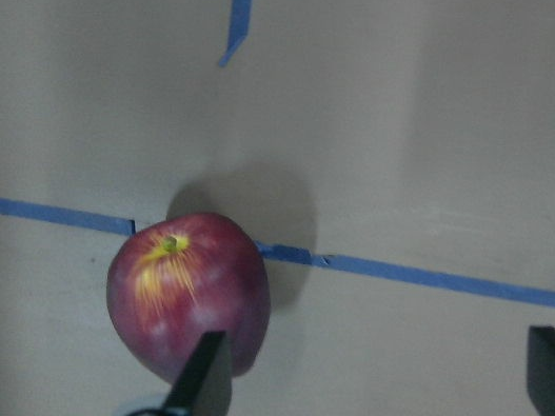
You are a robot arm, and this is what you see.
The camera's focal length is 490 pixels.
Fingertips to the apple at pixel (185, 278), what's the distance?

~10.0cm

